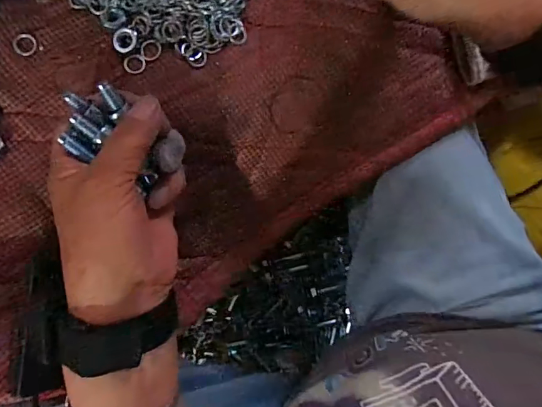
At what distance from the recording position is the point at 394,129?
0.338 metres

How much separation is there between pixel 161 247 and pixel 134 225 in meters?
0.022

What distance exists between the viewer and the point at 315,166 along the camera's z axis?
1.073 feet

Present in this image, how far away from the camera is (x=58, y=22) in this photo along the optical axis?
0.250 m

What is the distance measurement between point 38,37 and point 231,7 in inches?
5.05

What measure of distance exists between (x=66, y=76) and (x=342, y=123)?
0.656 ft

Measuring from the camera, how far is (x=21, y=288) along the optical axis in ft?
0.788

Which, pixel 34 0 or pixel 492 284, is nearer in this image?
pixel 34 0

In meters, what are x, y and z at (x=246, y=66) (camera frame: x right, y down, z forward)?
(-0.017, -0.094, 0.275)

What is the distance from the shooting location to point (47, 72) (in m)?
0.248

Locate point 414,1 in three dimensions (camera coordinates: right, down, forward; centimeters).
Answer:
(7.9, -11.4, 23.3)

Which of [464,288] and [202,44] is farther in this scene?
[464,288]

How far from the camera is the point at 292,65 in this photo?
0.286 meters

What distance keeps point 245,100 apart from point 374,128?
0.112m

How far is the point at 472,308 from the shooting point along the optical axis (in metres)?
0.396

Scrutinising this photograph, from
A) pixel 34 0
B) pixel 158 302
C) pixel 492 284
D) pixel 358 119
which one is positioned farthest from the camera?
pixel 492 284

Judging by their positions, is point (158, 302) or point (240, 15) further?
point (240, 15)

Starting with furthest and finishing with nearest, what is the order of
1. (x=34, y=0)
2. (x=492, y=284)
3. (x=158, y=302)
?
(x=492, y=284) → (x=34, y=0) → (x=158, y=302)

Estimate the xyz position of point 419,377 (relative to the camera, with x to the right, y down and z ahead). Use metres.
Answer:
(0.082, 0.097, 0.260)

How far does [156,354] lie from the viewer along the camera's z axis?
235 millimetres

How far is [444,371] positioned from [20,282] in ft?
0.818

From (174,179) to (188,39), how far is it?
9.9cm

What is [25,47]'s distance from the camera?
0.243m
